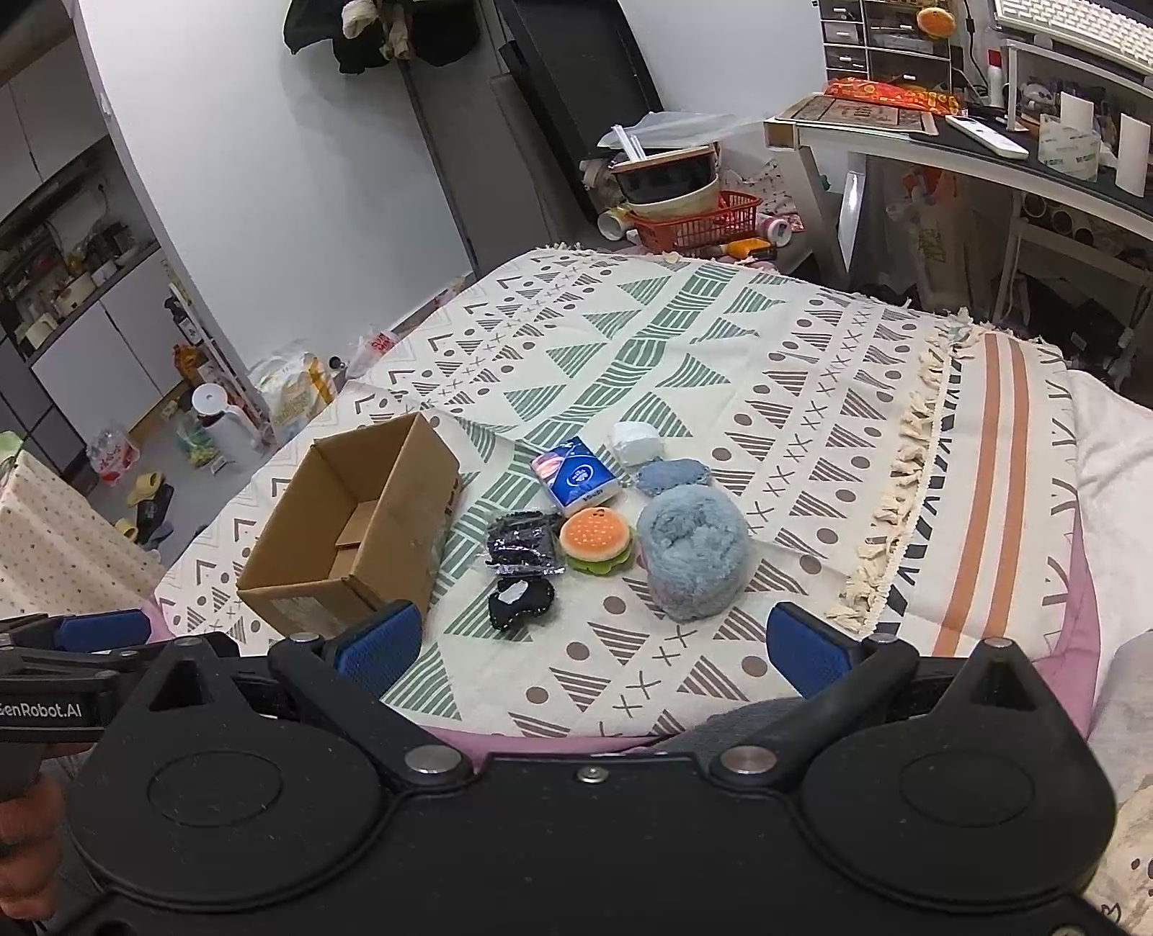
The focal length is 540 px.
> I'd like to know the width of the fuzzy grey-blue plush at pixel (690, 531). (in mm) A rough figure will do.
Roughly 73 millimetres.
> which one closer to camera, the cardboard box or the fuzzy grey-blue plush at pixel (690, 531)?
The fuzzy grey-blue plush.
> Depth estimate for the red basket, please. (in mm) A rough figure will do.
Roughly 759 millimetres.
